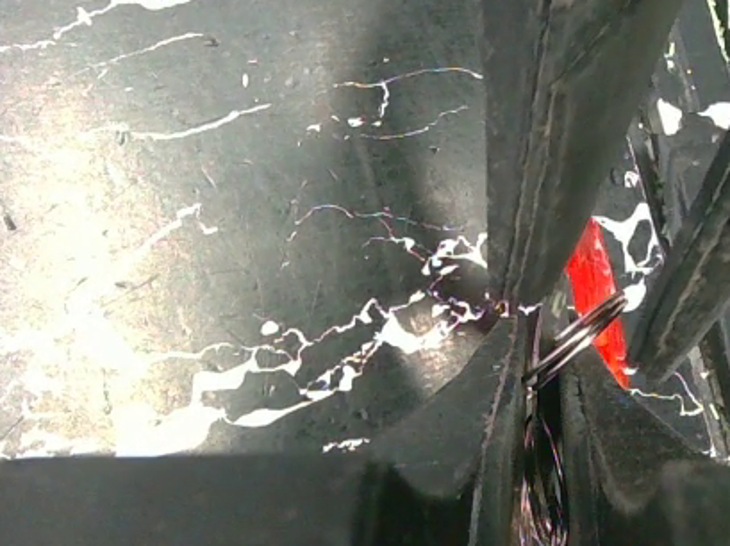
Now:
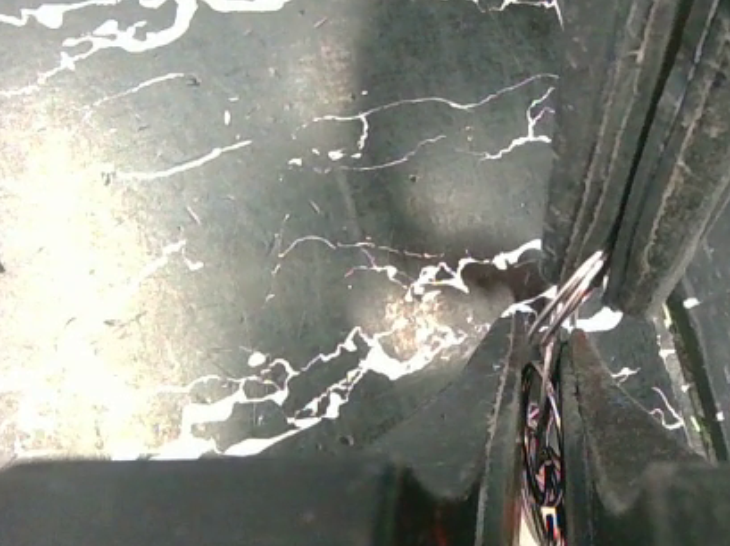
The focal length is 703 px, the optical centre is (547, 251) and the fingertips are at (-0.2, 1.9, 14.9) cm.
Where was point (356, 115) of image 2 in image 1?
[377, 82]
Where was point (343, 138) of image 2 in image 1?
[363, 105]
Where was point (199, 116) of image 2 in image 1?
[216, 78]
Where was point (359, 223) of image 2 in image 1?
[378, 193]
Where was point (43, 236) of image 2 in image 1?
[56, 194]
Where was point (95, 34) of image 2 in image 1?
out of view
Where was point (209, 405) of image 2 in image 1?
[220, 373]
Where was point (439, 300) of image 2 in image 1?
[457, 274]
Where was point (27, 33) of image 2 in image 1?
out of view
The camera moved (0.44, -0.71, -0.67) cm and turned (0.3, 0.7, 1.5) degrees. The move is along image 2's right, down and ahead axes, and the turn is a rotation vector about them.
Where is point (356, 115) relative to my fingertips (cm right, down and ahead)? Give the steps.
In image 1: (377, 82)
Lens distortion: small
Without the rotation = (377, 82) rotated by (-0.3, -0.7, -1.5) degrees = (364, 90)
Parallax in y = 90 - 115 = -25 px
Pixels from centre = 90 - 251 = -161 px
Depth = (focal length * move down - pixels from centre * move ahead) / parallax = (703 * (-0.71) - (-161) * (-0.67)) / (-25) = (-499.13 - 107.87) / (-25) = -607 / (-25) = 24.3 cm
Right of the camera = (x - centre x) * depth / focal length = (356 - 547) * 24.3 / 703 = -6.6 cm
Down from the camera = (y - centre y) * depth / focal length = (115 - 251) * 24.3 / 703 = -4.7 cm
From the fingertips = (right, down, depth) - fingertips = (-6.6, -4.7, 24.3) - (-0.2, 1.9, 14.9) = (-6.4, -6.6, 9.4) cm
Would closing now pinch that exact spot? no
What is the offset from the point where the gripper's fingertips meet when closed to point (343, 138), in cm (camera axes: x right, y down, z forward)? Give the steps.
In image 1: (363, 105)
Lens distortion: small
Without the rotation = (363, 105) rotated by (-0.3, -0.7, -1.5) degrees = (350, 113)
Parallax in y = 113 - 138 = -25 px
Pixels from centre = 113 - 251 = -138 px
Depth = (focal length * move down - pixels from centre * move ahead) / parallax = (703 * (-0.71) - (-138) * (-0.67)) / (-25) = (-499.13 - 92.46) / (-25) = -591.59 / (-25) = 23.7 cm
Right of the camera = (x - centre x) * depth / focal length = (343 - 547) * 23.7 / 703 = -6.9 cm
Down from the camera = (y - centre y) * depth / focal length = (138 - 251) * 23.7 / 703 = -3.8 cm
From the fingertips = (right, down, depth) - fingertips = (-6.9, -3.8, 23.7) - (-0.2, 1.9, 14.9) = (-6.7, -5.7, 8.8) cm
Would closing now pinch that exact spot? no
